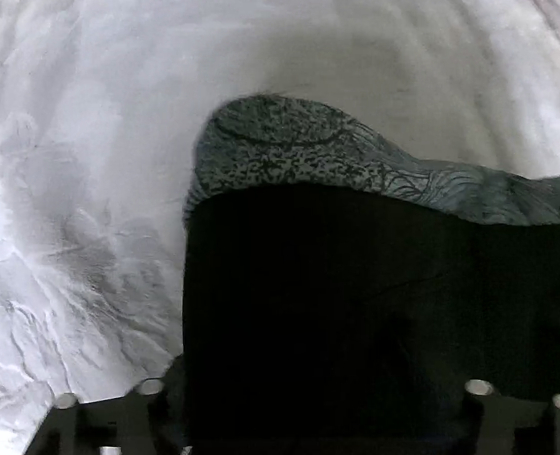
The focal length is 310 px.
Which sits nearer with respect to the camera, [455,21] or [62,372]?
[62,372]

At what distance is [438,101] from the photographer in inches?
8.36

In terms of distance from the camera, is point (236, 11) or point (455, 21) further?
point (455, 21)

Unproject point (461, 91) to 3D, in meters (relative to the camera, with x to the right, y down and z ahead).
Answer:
(0.156, -0.123, 0.221)

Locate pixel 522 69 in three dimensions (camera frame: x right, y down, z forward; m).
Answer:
(0.295, -0.203, 0.262)

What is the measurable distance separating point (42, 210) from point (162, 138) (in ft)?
0.288

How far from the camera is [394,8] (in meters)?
0.221

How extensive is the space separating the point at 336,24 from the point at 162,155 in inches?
6.47

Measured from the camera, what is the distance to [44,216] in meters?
0.148

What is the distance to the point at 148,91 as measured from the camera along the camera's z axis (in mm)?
171

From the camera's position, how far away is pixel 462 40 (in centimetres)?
23.7

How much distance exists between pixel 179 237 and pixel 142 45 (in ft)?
0.451

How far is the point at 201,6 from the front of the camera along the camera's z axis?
184 millimetres

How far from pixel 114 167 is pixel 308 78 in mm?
135

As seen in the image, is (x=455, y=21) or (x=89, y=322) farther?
(x=455, y=21)

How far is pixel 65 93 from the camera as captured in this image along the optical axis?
0.160 m

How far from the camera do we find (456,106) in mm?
216

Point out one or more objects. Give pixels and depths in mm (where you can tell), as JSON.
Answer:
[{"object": "pants", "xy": [392, 297]}, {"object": "pale bedspread", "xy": [108, 99], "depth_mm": 166}]
